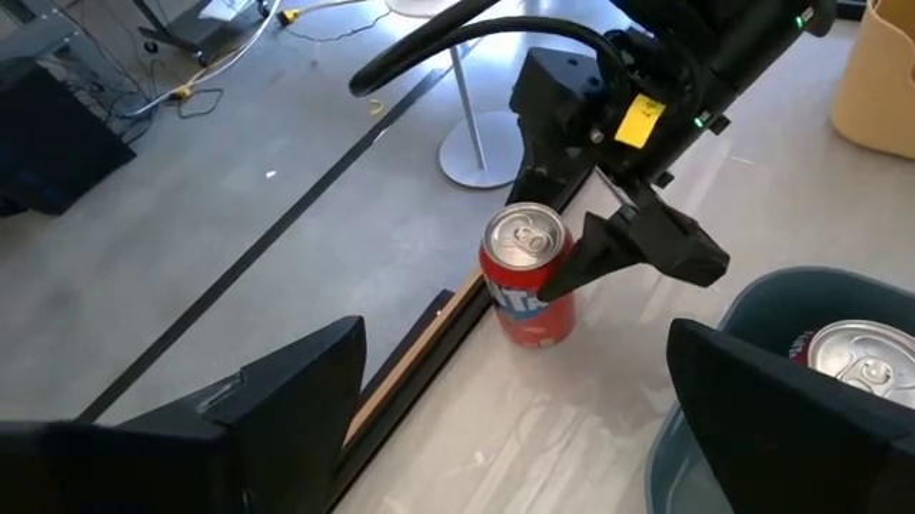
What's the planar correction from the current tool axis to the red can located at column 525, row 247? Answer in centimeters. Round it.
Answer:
3 cm right, 4 cm down.
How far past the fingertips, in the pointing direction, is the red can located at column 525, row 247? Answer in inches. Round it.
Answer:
8 in.
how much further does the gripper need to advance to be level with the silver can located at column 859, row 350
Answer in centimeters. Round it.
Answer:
10 cm.
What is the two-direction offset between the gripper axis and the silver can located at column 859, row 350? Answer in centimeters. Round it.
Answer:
18 cm right, 6 cm down.
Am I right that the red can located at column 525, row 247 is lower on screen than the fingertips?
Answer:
No.
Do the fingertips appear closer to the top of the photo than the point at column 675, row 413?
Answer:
Yes.
